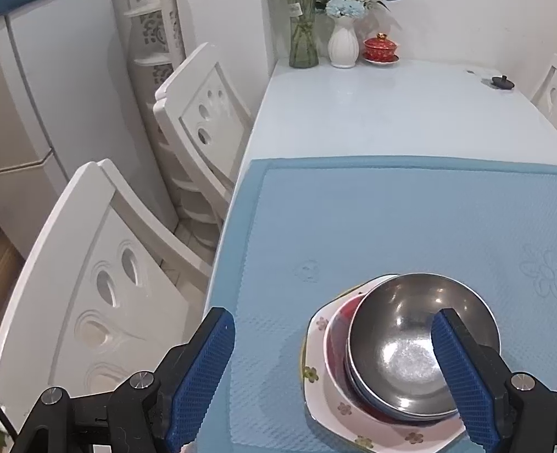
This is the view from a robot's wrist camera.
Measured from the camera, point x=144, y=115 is 113.6 cm away.
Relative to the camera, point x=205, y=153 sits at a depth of 61.6 cm.
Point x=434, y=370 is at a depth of 22.3 cm.
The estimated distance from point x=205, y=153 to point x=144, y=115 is 69.2 cm.
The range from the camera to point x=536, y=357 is 27.2 cm.
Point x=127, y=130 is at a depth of 106.4 cm.
